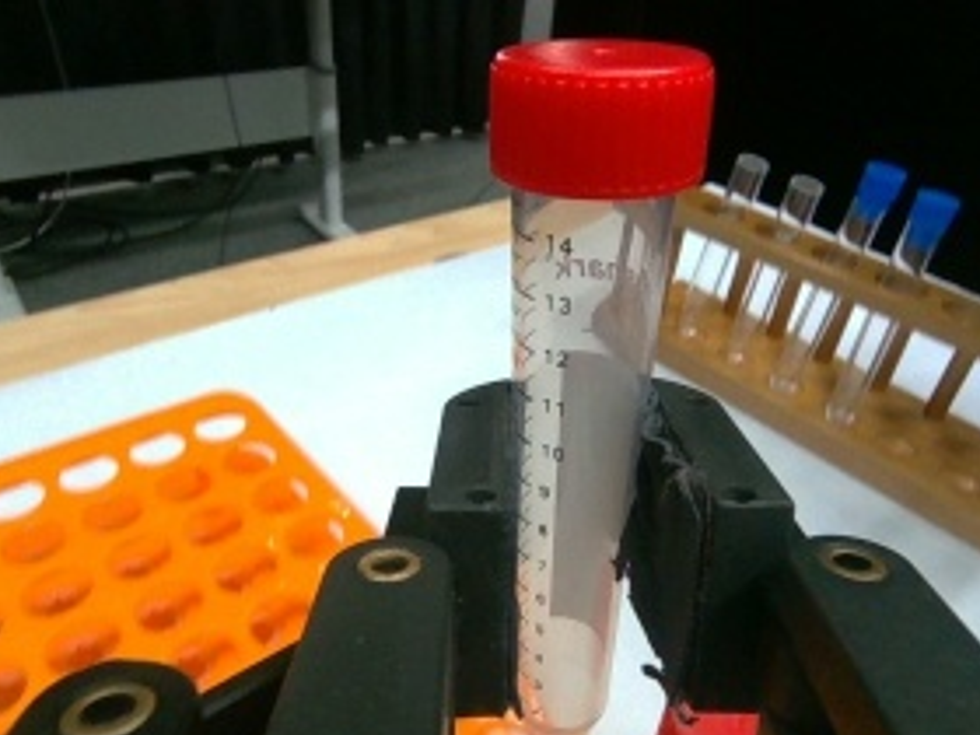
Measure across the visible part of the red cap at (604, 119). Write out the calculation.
Actual span ≈ 1.9 cm
Edges: (491, 119), (708, 119)
Span in pixels = 708 - 491 = 217 px
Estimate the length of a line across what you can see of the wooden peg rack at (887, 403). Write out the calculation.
Actual span ≈ 9.1 cm
Edges: (858, 473), (940, 280)
Span in pixels = √((940 - 858)² + (473 - 280)²) = 210 px
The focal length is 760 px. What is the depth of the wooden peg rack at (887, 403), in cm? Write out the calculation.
Distance from the camera = focal length × actual span / span in pixels = 760 × 9.1 / 210 = 32.9 cm
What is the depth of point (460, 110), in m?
2.527
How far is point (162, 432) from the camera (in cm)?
26.7
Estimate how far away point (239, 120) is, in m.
1.662
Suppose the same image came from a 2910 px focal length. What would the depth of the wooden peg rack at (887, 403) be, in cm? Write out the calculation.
Distance from the camera = focal length × actual span / span in pixels = 2910 × 9.1 / 210 = 126.1 cm
